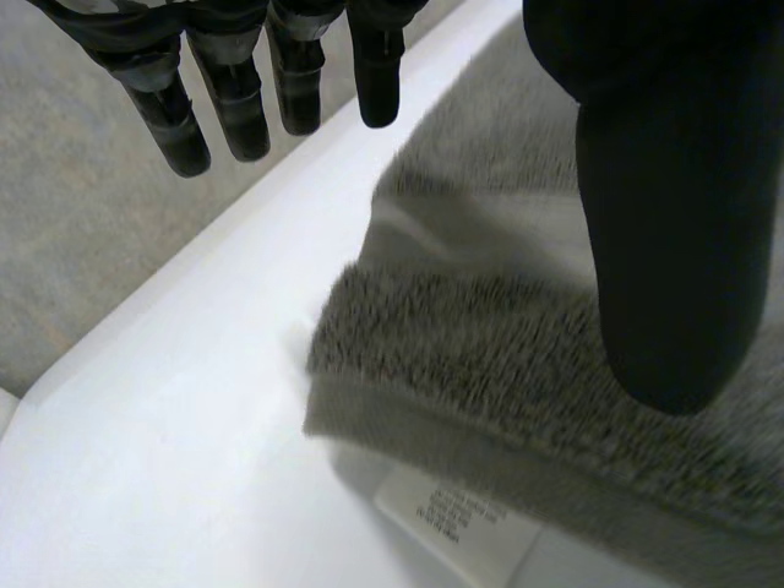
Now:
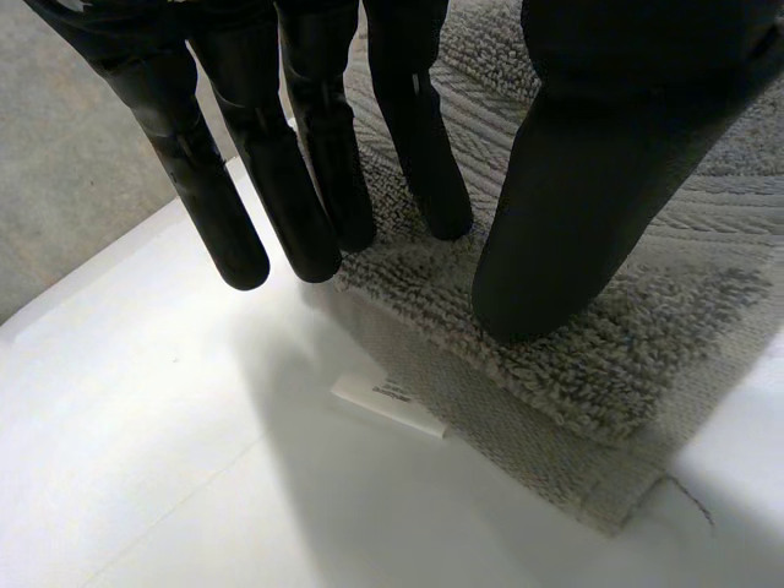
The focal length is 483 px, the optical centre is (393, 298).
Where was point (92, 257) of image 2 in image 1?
[103, 319]
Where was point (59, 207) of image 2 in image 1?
[69, 278]
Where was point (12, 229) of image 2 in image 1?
[30, 303]
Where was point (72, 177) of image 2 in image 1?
[78, 249]
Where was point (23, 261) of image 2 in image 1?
[42, 330]
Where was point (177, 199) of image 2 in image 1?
[174, 257]
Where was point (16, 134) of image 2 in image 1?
[25, 219]
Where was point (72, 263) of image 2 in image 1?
[86, 327]
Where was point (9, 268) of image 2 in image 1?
[30, 338]
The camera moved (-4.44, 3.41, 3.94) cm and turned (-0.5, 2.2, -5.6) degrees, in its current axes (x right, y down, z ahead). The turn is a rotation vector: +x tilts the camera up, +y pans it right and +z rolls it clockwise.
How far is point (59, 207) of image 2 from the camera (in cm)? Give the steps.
Same point in image 1: (69, 278)
Lens distortion: small
With the camera's turn undone = (69, 278) rotated by (0.5, -2.2, 5.6) degrees = (45, 240)
Shift in y = 240 - 207 = 33 px
Pixels from centre = 240 - 298 = -58 px
Depth = (focal length * move down - pixels from centre * move ahead) / shift = (483 * 3.41 - (-58) * 3.94) / 33 = (1647.03 - (-228.52)) / 33 = 1875.55 / 33 = 56.8 cm
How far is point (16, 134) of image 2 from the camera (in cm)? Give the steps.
Same point in image 1: (25, 219)
Lens distortion: small
With the camera's turn undone = (25, 219) rotated by (0.5, -2.2, 5.6) degrees = (4, 175)
Shift in y = 175 - 134 = 41 px
Pixels from centre = 175 - 298 = -123 px
Depth = (focal length * move down - pixels from centre * move ahead) / shift = (483 * 3.41 - (-123) * 3.94) / 41 = (1647.03 - (-484.62)) / 41 = 2131.65 / 41 = 52.0 cm
